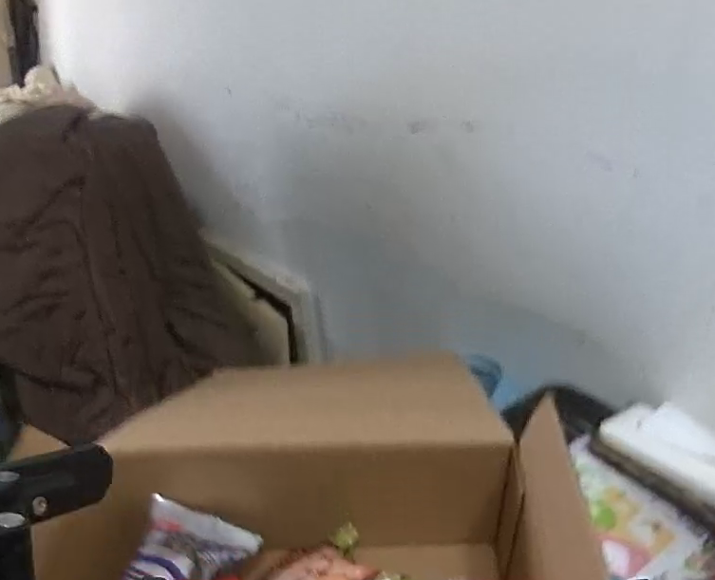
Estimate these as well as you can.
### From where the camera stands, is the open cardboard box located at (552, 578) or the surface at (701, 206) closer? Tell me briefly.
The open cardboard box located at (552, 578) is in front.

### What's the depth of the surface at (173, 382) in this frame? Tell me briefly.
Looks like 78.2 cm.

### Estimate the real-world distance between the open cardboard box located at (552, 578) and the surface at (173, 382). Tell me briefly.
Somewhere around 67.3 cm.

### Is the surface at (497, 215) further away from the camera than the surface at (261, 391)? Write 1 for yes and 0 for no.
1

